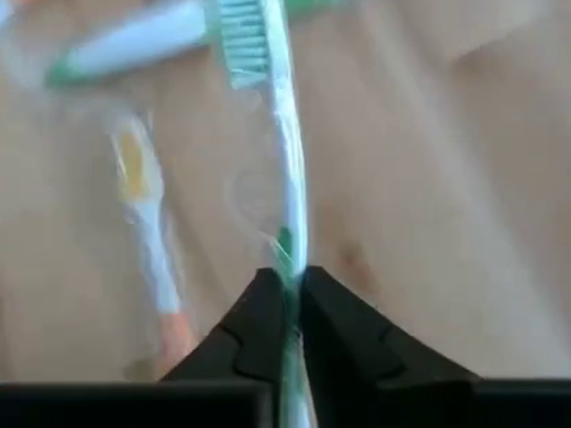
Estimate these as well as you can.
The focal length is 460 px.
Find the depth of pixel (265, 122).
approx. 15.1 cm
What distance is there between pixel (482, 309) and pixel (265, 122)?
approx. 9.1 cm
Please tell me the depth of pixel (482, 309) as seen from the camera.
approx. 14.7 cm
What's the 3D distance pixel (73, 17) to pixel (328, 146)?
approx. 10.2 cm
